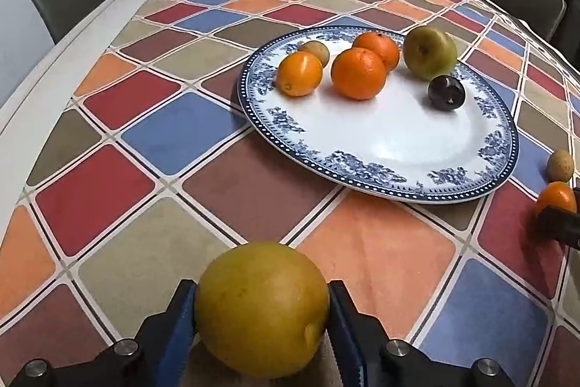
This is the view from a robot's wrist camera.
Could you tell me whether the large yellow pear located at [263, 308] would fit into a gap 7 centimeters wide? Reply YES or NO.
YES.

